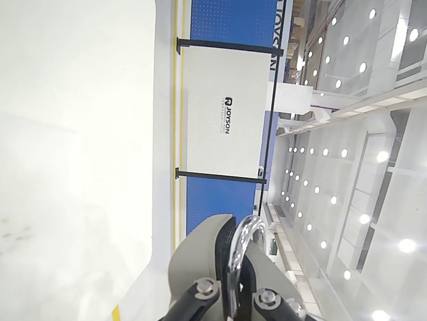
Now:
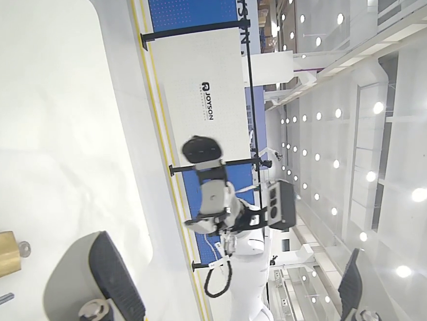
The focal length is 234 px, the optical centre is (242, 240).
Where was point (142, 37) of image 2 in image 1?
[178, 41]
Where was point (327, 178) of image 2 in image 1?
[322, 212]
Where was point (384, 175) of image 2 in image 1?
[377, 220]
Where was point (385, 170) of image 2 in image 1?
[379, 216]
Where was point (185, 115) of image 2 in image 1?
[203, 124]
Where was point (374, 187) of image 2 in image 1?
[365, 229]
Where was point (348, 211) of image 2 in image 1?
[337, 247]
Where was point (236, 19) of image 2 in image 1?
[270, 46]
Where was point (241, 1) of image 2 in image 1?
[276, 30]
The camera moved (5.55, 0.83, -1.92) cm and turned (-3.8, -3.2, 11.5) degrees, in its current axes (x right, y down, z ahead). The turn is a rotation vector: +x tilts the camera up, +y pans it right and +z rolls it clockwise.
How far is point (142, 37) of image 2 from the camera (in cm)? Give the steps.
Same point in image 1: (178, 41)
Lens distortion: too large to triangulate
Estimated depth ≈ 234.2 cm
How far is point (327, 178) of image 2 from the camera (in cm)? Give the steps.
Same point in image 1: (322, 212)
Lens distortion: small
With the camera's turn undone = (322, 212) rotated by (3.8, 3.2, -11.5) degrees = (329, 178)
Parallax in x = 329 - 327 = 2 px, too small to triangulate
Estimated depth ≈ 739.0 cm
